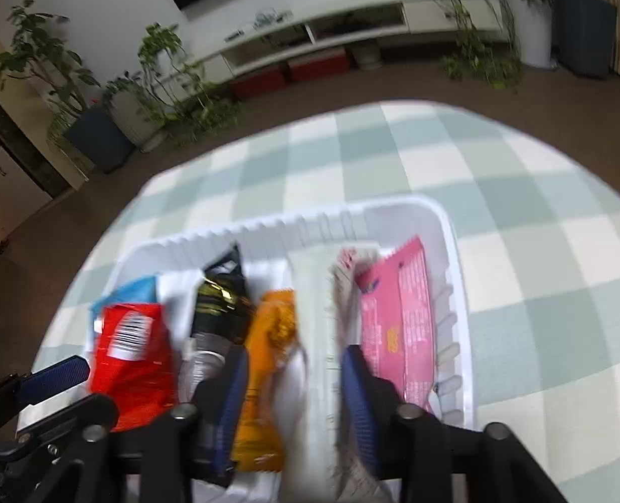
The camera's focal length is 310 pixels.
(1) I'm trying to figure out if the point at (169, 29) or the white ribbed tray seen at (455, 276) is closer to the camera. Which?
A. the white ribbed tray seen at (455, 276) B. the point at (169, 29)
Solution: A. the white ribbed tray seen at (455, 276)
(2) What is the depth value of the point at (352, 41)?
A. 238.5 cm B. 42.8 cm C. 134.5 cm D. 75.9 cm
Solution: C. 134.5 cm
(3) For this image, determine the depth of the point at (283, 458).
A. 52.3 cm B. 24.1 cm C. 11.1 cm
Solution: C. 11.1 cm
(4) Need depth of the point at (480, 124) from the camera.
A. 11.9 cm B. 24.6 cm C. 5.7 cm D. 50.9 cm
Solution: B. 24.6 cm
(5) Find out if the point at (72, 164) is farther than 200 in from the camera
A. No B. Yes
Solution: A. No
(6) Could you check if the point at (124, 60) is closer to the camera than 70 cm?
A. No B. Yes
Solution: A. No
